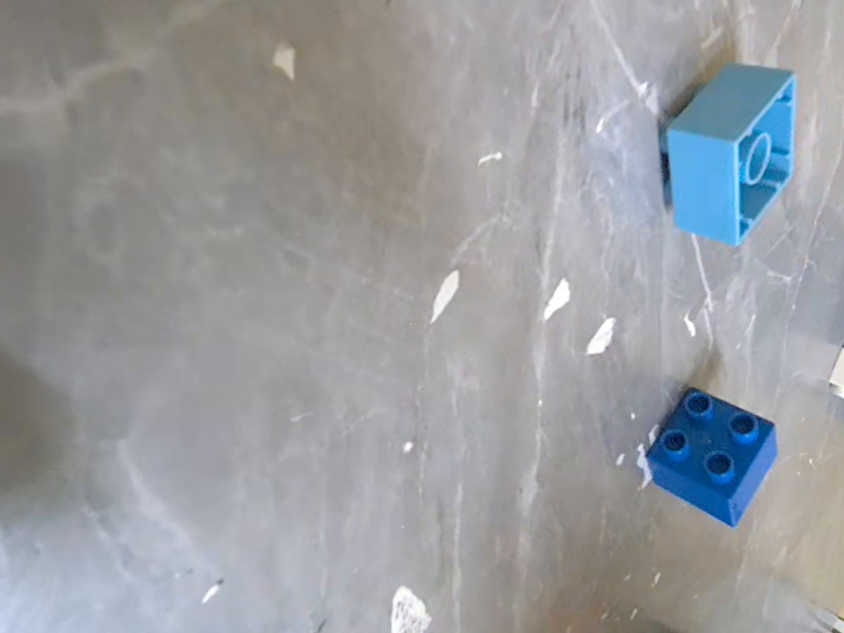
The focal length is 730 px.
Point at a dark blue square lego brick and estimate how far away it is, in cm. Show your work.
Location: (717, 447)
Edges: (686, 501), (739, 407)
Size in the image = √((739 - 686)² + (501 - 407)²) = 108 px
Actual size ≈ 3.5 cm
Distance = focal length × actual size / size in the image = 730 × 3.5 / 108 = 23.7 cm
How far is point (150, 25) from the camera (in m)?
0.097
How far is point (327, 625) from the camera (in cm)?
16.3
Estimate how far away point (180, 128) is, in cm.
10.4
